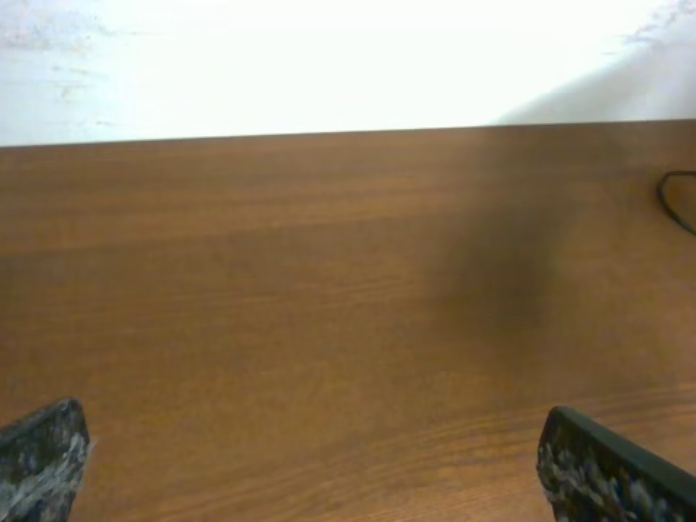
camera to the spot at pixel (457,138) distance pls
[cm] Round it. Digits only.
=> 65
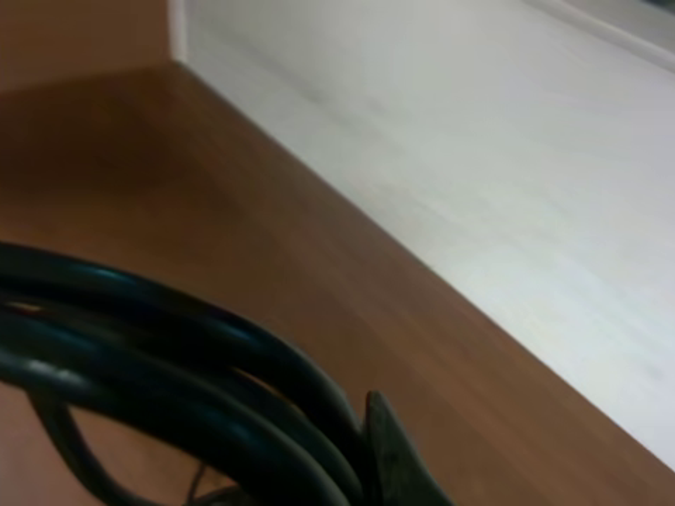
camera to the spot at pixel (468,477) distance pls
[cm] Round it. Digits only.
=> 47
